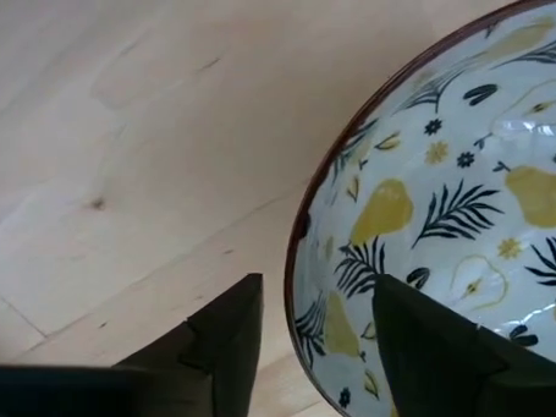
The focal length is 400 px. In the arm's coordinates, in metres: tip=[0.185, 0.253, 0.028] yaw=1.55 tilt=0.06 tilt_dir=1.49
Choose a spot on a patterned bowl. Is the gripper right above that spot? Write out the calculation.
Patterned bowl: pixel (483, 195)
Where the gripper would land: (312, 293)
Gap right in the image ≈ 0.056 m
Gap up in the image ≈ 0.022 m
Image right, in the arm's axes = (cos(yaw), sin(yaw)) = (cos(1.55), sin(1.55)) = (0.021, 1.000)
Image up, in the arm's axes = (-sin(yaw), cos(yaw)) = (-1.000, 0.021)
Move = gap right · image right + gap up · image up = 0.056 · (0.021, 1.000) + 0.022 · (-1.000, 0.021) = (-0.021, 0.056) m
Target = tip + move = (0.185, 0.253) + (-0.021, 0.056) = (0.164, 0.309) m
Distance to move = √((-0.021)² + 0.056²) = 0.060 m
Lined up (within 0.02 m)? 0.060 ≥ 0.02, so no
